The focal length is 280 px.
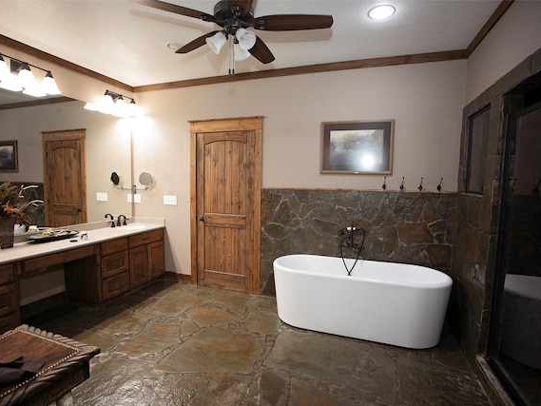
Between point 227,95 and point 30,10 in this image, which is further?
point 227,95

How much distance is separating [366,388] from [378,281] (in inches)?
34.6

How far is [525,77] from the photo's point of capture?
1.85 meters

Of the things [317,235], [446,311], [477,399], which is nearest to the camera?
[477,399]

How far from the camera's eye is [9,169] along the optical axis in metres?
2.76

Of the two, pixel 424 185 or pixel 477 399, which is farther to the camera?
pixel 424 185

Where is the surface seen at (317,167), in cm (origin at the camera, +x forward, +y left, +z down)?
(351, -57, -44)

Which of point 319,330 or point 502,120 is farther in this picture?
point 319,330

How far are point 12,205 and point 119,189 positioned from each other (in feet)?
4.63

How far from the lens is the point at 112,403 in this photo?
75.3 inches

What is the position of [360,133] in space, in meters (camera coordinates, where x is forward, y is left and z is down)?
(3.33, -1.05, -0.81)

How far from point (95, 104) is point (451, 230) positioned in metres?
4.59

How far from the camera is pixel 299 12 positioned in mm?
2355

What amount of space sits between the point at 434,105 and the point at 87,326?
4.36 metres

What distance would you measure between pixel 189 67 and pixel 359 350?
3.64 metres

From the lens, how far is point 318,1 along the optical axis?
2193 mm

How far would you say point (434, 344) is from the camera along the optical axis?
270cm

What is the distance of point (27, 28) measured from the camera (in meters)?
2.53

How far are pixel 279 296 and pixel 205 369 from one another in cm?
106

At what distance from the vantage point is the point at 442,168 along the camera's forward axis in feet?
10.3

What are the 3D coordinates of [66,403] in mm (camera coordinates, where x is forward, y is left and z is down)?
(1222, 907, 889)

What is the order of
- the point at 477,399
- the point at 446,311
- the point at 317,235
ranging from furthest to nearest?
the point at 317,235 > the point at 446,311 > the point at 477,399

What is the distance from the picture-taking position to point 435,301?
257 centimetres
